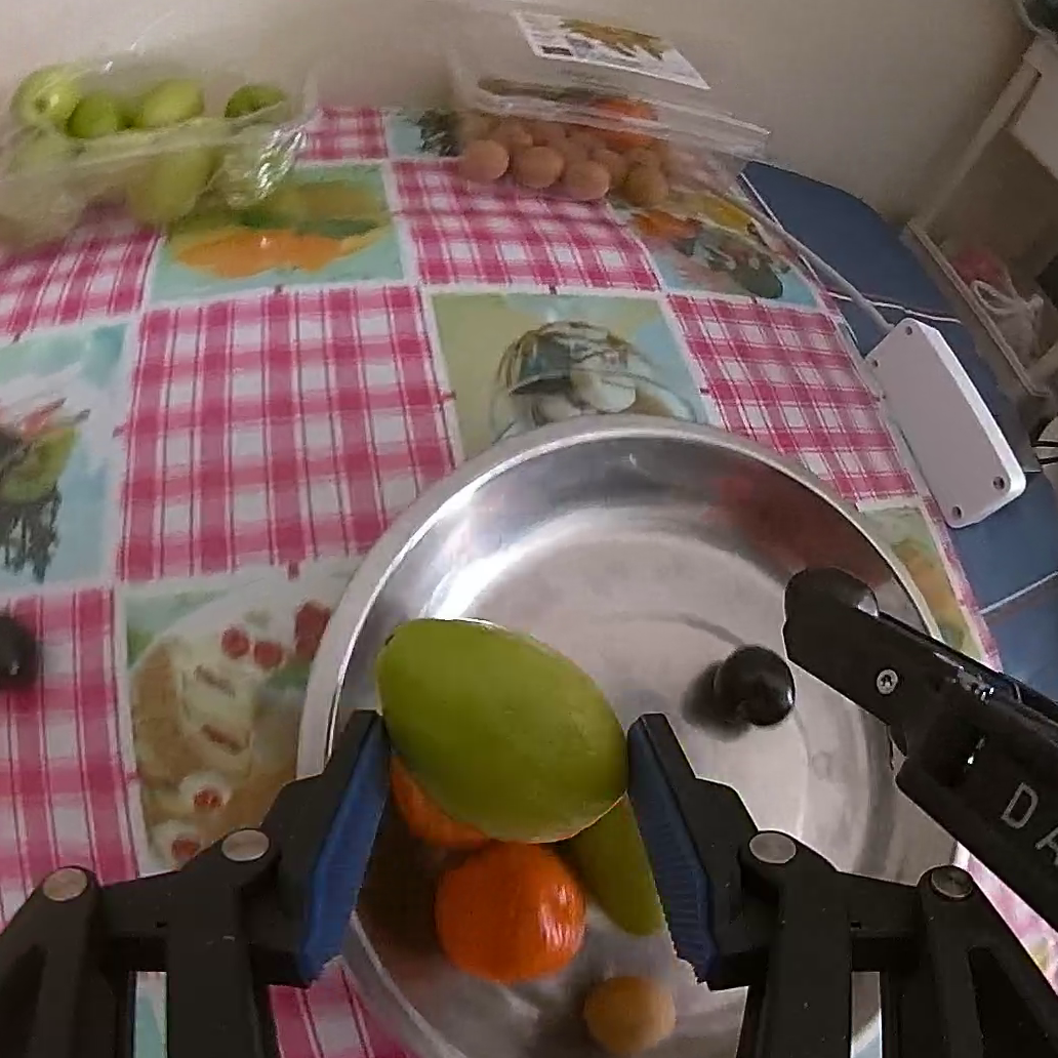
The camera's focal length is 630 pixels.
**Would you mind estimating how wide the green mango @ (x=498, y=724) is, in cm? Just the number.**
3.5

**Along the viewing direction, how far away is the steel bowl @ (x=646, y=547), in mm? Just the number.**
220

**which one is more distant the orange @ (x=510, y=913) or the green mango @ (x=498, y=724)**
orange

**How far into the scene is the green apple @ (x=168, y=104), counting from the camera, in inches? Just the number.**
9.3

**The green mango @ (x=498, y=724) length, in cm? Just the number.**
5.1

